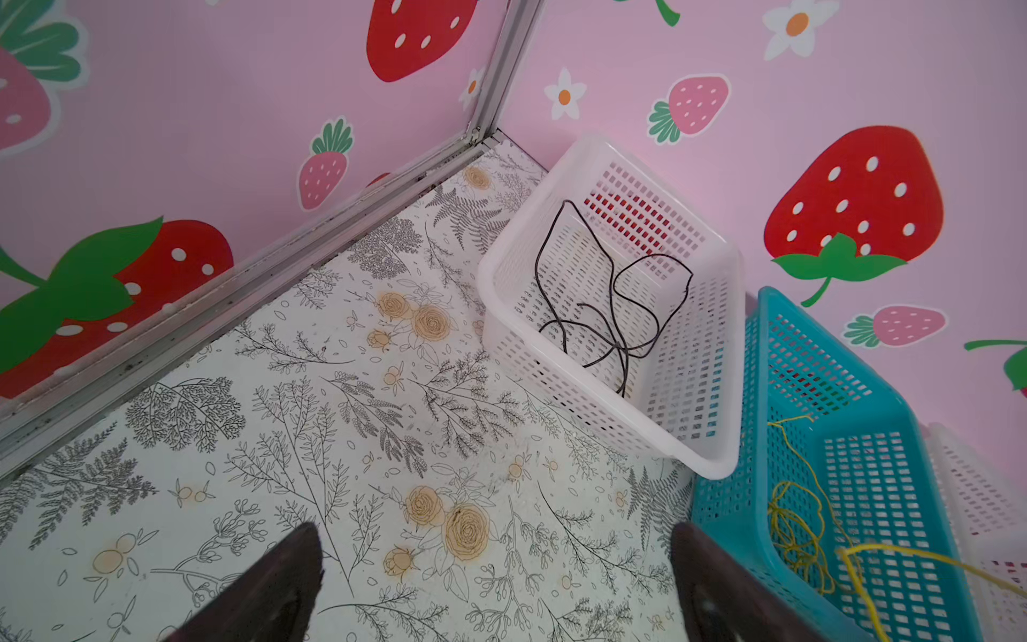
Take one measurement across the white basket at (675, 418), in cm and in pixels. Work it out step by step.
Physical size ~ 26.4 cm
Edge pixels: (511, 219), (742, 392)
Size in pixels = sqrt((742 - 511)**2 + (392 - 219)**2) = 289 px
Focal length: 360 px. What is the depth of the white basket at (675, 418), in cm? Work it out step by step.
Depth = focal length * physical size / size in pixels = 360 * 26.4 / 289 = 32.9 cm
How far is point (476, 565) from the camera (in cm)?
28.3
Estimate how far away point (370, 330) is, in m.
0.335
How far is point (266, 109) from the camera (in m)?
0.274
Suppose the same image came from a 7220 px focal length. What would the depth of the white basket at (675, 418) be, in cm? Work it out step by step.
Depth = focal length * physical size / size in pixels = 7220 * 26.4 / 289 = 659.5 cm
